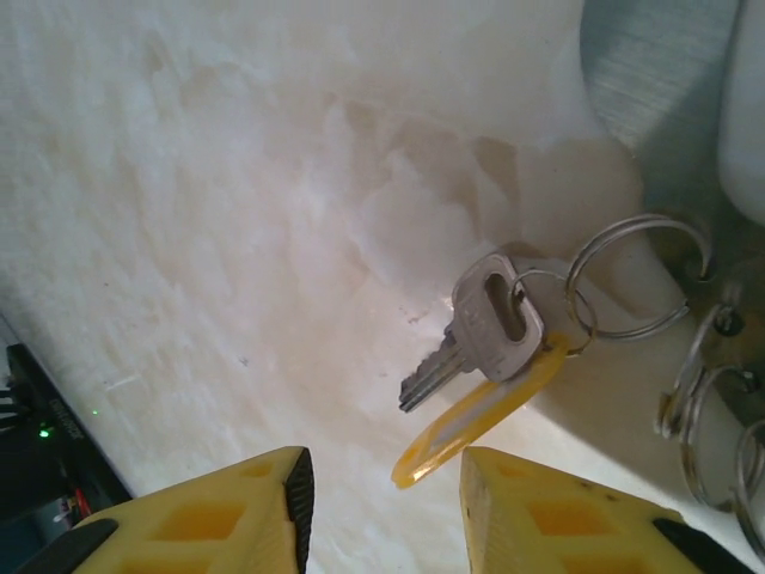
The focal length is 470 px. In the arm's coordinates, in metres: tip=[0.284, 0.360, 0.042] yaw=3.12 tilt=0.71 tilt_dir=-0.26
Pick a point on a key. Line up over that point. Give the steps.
Key: at (490, 329)
Where the gripper would land: (433, 431)
Error right in the image ≈ 0.009 m
Error up in the image ≈ 0.025 m
Image right, in the arm's axes = (cos(yaw), sin(yaw)) = (cos(3.12), sin(3.12)) = (-1.000, 0.022)
Image up, in the arm's axes = (-sin(yaw), cos(yaw)) = (-0.022, -1.000)
Move = error right * image right + error up * image up = 0.009 * (-1.000, 0.022) + 0.025 * (-0.022, -1.000) = (-0.010, -0.025) m
New position = tip + move = (0.284, 0.360) + (-0.010, -0.025) = (0.274, 0.335) m
Length of the move = sqrt((-0.010)^2 + (-0.025)^2) = 0.027 m
Lined up to begin with (within 0.02 m)? 0.027 >= 0.02, so no
